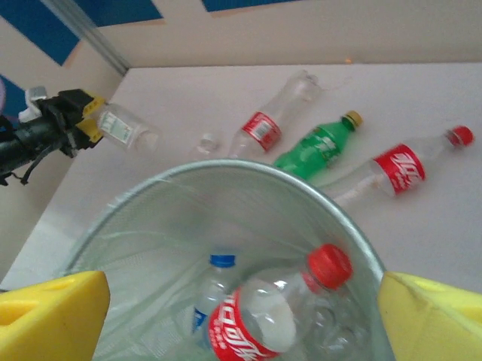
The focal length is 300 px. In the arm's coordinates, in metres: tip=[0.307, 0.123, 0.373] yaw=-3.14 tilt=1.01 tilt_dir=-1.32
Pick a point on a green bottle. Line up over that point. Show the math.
Green bottle: at (316, 143)
Going straight down, the gripper lands at: (322, 319)
Error right in the image: about 0.005 m (measured in the arm's xy plane; from this camera angle, the point appears left of the landing spot)
Error up in the image: about 0.254 m
Image right, in the arm's axes = (cos(yaw), sin(yaw)) = (cos(-3.14), sin(-3.14)) = (-1.000, -0.002)
Image up, in the arm's axes = (-sin(yaw), cos(yaw)) = (0.002, -1.000)
Move = error right * image right + error up * image up = 0.005 * (-1.000, -0.002) + 0.254 * (0.002, -1.000) = (-0.004, -0.254) m
New position = tip + move = (0.307, 0.123) + (-0.004, -0.254) = (0.303, -0.131) m
Length of the move = sqrt((-0.004)^2 + (-0.254)^2) = 0.254 m
Lined up already (within 0.02 m)? 0.254 >= 0.02, so no
